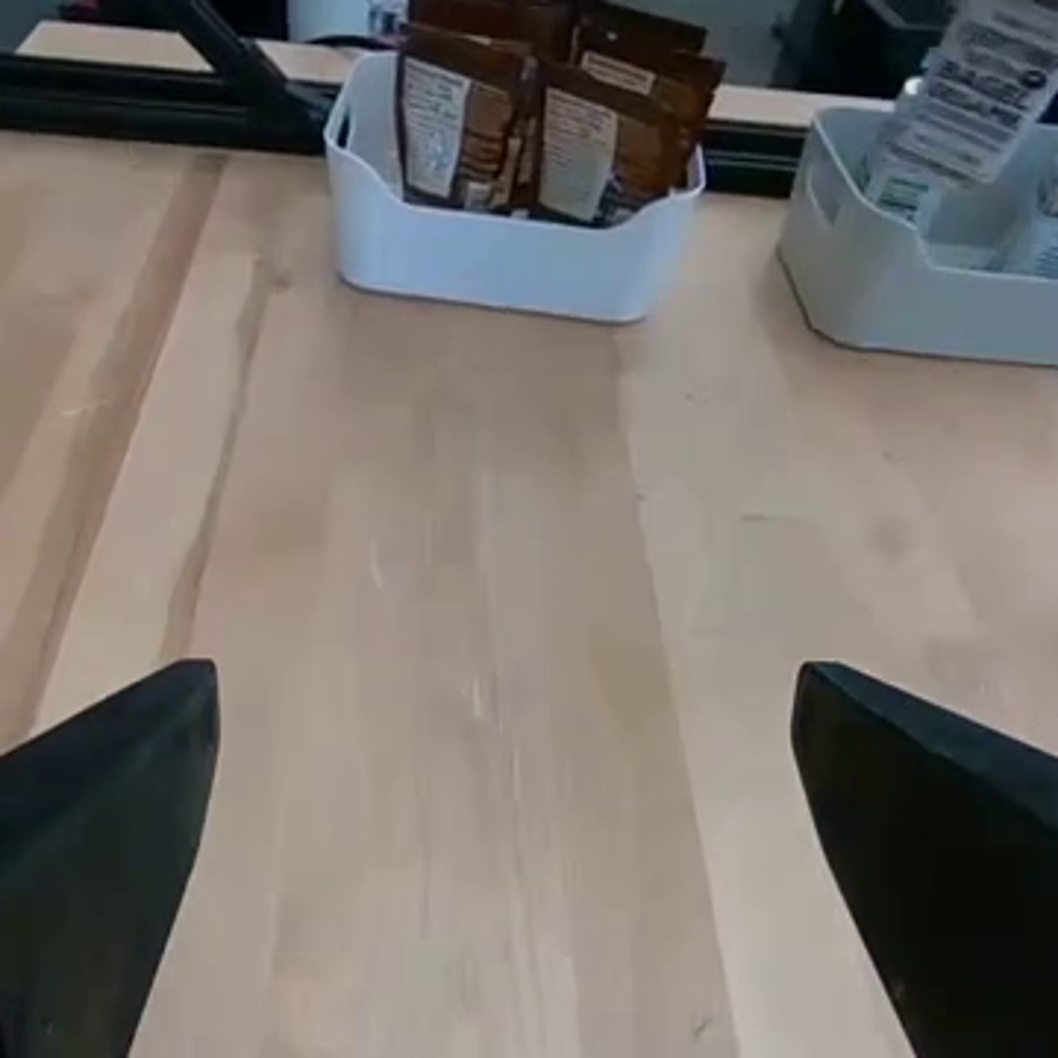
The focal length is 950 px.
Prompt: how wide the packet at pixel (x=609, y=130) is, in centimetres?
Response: About 7.4 cm.

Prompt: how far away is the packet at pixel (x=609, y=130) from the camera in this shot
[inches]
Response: Close to 18.5 in.

